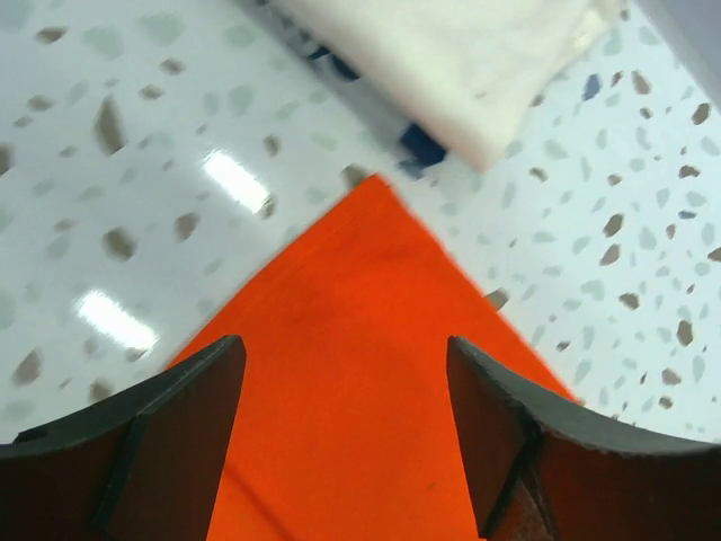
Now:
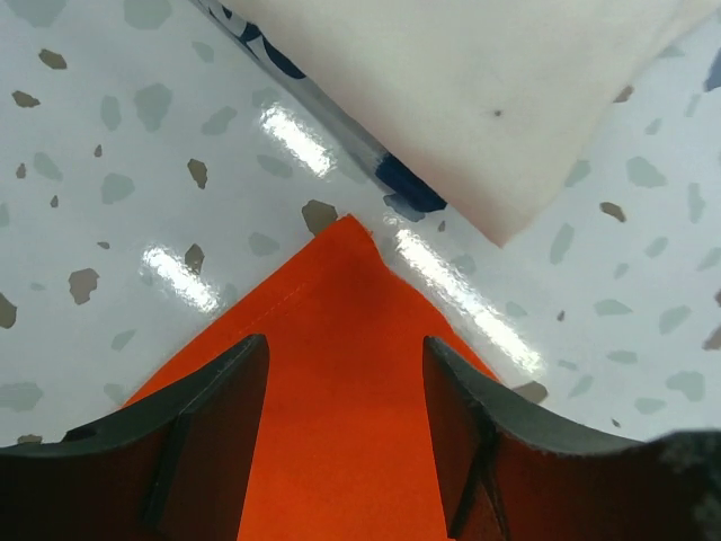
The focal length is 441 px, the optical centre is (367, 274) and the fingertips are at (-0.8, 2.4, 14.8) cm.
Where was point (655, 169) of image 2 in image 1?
[560, 147]
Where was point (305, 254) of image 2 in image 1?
[346, 201]
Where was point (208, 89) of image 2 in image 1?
[280, 90]
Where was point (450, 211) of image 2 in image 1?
[446, 162]
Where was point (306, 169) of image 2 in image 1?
[345, 144]
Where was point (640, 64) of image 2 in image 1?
[548, 78]
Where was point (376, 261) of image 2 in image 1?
[394, 205]
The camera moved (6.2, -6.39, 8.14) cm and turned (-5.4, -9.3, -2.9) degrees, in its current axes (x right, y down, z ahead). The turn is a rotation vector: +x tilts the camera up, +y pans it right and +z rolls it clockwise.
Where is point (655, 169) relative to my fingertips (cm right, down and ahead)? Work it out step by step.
Same point in image 1: (560, 147)
Lens distortion: small
Without the rotation = (560, 147) rotated by (5.4, 9.3, 2.9) degrees = (670, 99)
Disparity in y = 99 - 169 = -70 px
Pixels from centre = 99 - 274 = -175 px
Depth = (focal length * move down - pixels from centre * move ahead) / disparity = (441 * (-6.39) - (-175) * 8.14) / (-70) = (-2817.99 - (-1424.5)) / (-70) = -1393.49 / (-70) = 19.9 cm
Right of the camera = (x - centre x) * depth / focal length = (655 - 367) * 19.9 / 441 = 13.0 cm
Down from the camera = (y - centre y) * depth / focal length = (169 - 274) * 19.9 / 441 = -4.7 cm
From the fingertips = (right, down, depth) - fingertips = (13.0, -4.7, 19.9) - (-0.8, 2.4, 14.8) = (13.8, -7.1, 5.1) cm
Between the fingers? no
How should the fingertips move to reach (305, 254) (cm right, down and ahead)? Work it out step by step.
Same point in image 1: (346, 201)
Lens distortion: small
Without the rotation = (346, 201) rotated by (5.4, 9.3, 2.9) degrees = (423, 158)
Disparity in x = 423 - 305 = 118 px
Pixels from centre = 423 - 367 = 56 px
Depth = (focal length * move right - pixels from centre * move ahead) / disparity = (441 * 6.2 - 56 * 8.14) / 118 = (2734.2 - 455.84) / 118 = 2278.36 / 118 = 19.3 cm
Right of the camera = (x - centre x) * depth / focal length = (305 - 367) * 19.3 / 441 = -2.7 cm
Down from the camera = (y - centre y) * depth / focal length = (254 - 274) * 19.3 / 441 = -0.9 cm
From the fingertips = (right, down, depth) - fingertips = (-2.7, -0.9, 19.3) - (-0.8, 2.4, 14.8) = (-1.9, -3.3, 4.5) cm
Between the fingers? no
